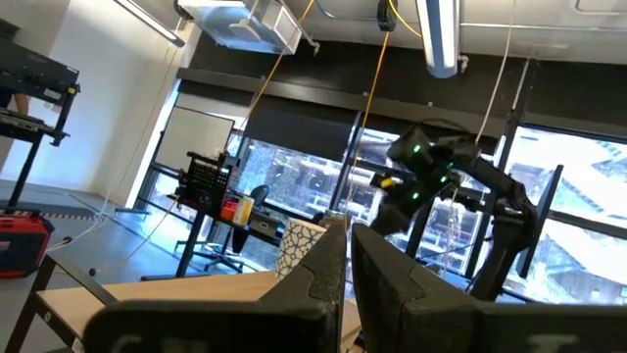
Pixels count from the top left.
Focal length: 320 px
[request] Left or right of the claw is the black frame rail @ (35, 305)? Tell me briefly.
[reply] Left, that's it.
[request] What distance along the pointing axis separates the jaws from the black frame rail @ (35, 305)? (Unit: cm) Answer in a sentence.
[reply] I'd say 11.6 centimeters.
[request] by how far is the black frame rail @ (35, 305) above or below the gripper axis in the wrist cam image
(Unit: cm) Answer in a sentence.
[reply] Jog 13.6 centimeters down.
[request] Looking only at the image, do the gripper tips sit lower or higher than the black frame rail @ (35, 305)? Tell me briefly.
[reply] In the image, the gripper tips appear higher than the black frame rail @ (35, 305).
